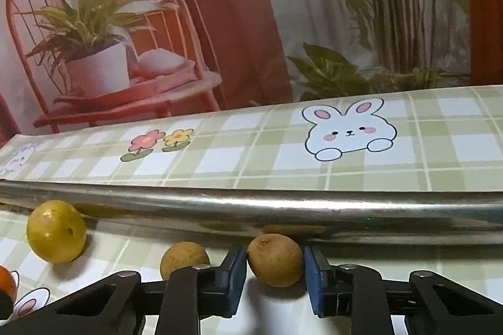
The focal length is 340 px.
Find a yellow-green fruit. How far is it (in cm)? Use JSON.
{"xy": [274, 255], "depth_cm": 16.2}
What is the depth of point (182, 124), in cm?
35.4
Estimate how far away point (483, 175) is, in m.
0.20
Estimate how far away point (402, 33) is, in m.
0.47
